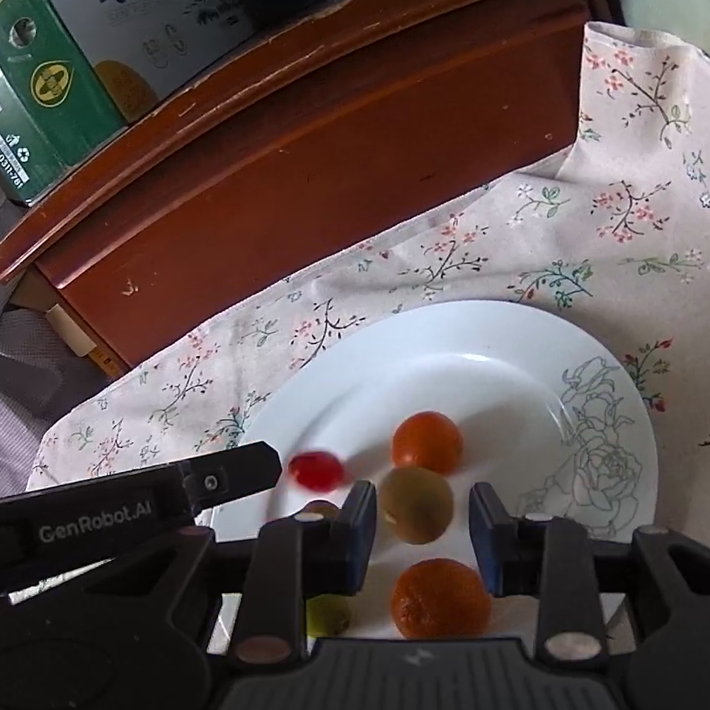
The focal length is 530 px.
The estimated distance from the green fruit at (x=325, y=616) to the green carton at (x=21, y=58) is 35 cm.
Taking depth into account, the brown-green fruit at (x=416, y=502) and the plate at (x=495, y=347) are 9 cm apart.
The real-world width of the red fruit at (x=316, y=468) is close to 2 cm.
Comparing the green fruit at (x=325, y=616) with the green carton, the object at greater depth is the green carton.
